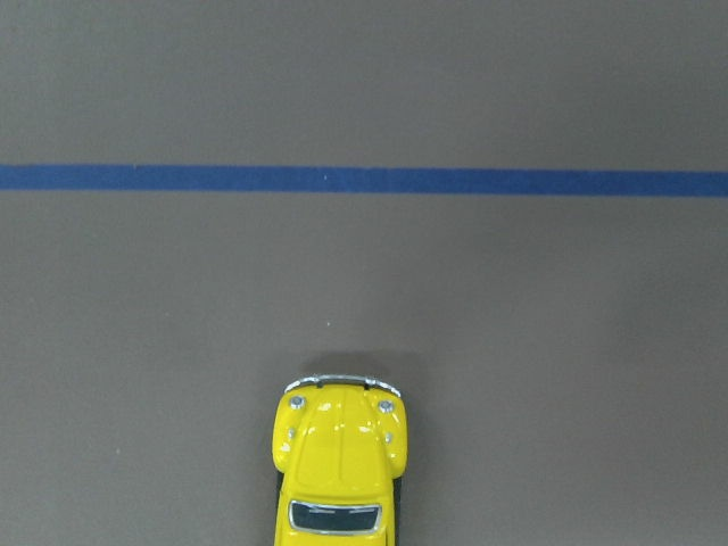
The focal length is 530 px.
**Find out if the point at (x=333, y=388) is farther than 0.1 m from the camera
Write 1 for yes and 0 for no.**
1

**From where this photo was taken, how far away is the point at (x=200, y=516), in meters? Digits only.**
0.205

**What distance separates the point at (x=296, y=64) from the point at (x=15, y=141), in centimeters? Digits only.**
11.3

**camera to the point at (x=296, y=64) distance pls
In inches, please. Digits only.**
8.1

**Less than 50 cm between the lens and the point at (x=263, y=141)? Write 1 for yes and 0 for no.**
1

